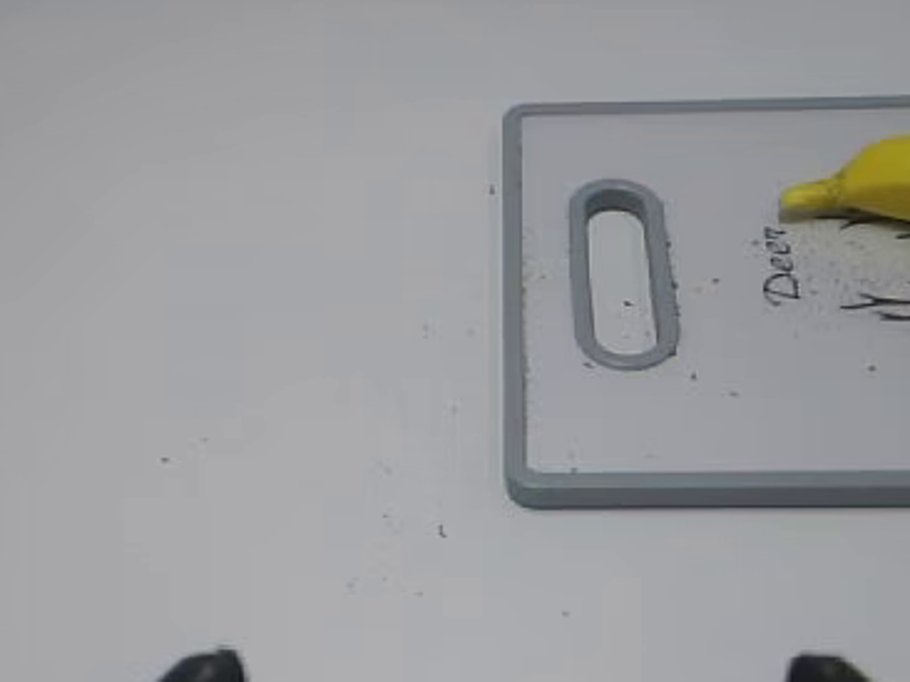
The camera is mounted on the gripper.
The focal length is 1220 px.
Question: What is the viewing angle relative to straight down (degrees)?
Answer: 44

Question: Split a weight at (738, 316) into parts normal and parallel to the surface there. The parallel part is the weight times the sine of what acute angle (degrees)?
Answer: 1

